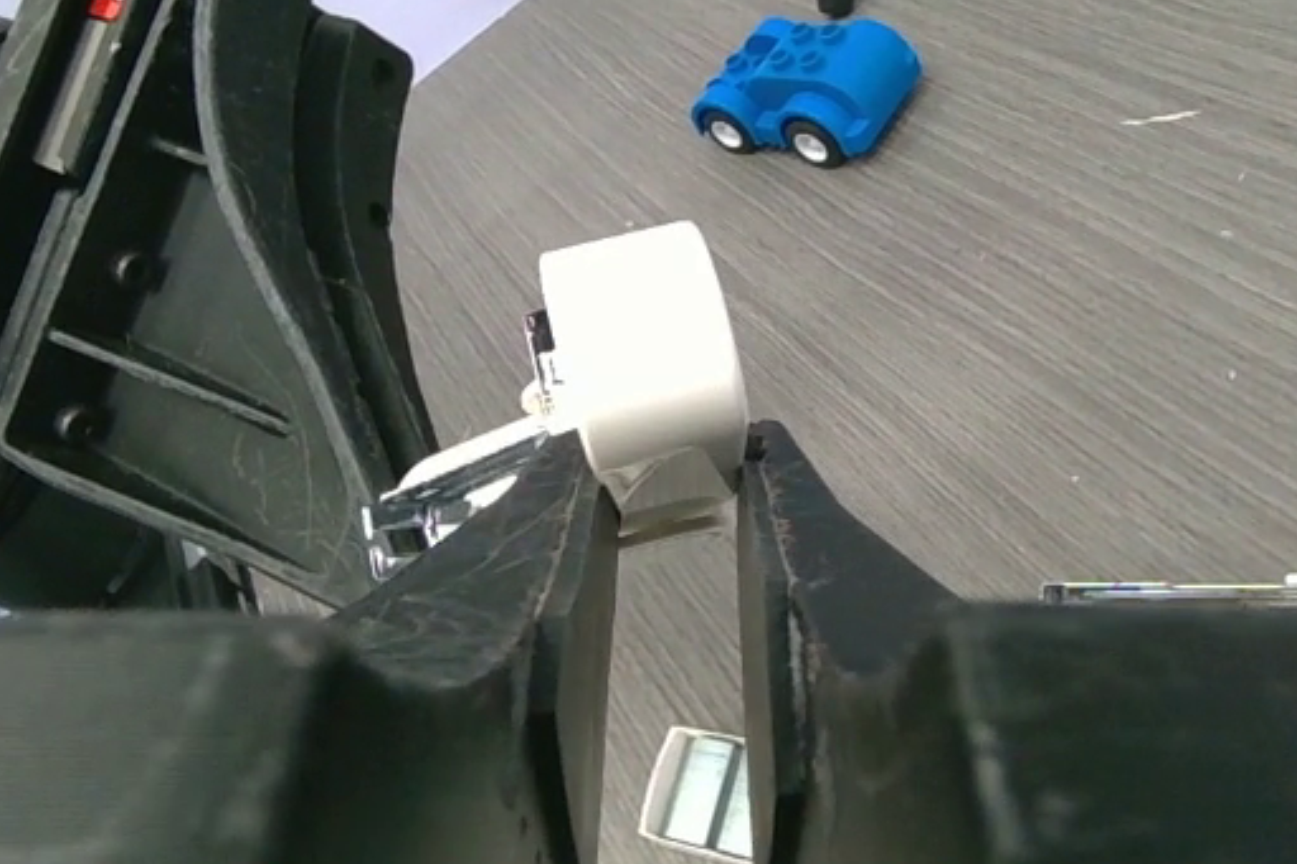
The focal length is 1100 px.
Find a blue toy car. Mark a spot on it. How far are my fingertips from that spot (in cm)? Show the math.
Where the fingertips would meet: at (677, 443), depth: about 14.9 cm
Blue toy car: at (809, 92), depth: about 43.3 cm
Ahead = object depth - fingertip depth = 43.3 - 14.9 = 28.4 cm
Right of the fingertips: about 4.6 cm
Down from the fingertips: about -10.6 cm
Distance = sqrt(ahead^2 + right^2 + down^2) = sqrt(28.4^2 + 4.6^2 + (-10.6)^2) = 30.7 cm
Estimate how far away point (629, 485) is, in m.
0.119
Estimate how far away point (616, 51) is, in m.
0.594
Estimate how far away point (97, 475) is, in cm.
19.0
